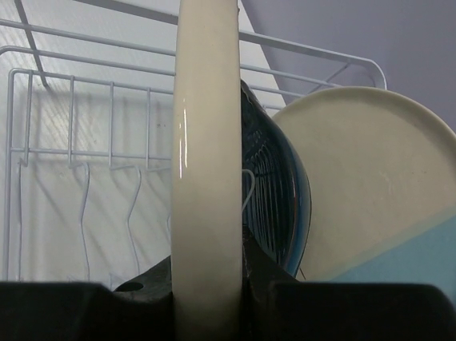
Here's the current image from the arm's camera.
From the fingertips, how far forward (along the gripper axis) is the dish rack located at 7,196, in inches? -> 3 inches in the pointing direction.
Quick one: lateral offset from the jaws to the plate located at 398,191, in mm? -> It comes to 115 millimeters to the right.
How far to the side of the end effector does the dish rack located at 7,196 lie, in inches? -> Should be 7 inches to the left.
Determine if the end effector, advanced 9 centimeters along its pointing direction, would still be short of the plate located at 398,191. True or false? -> False
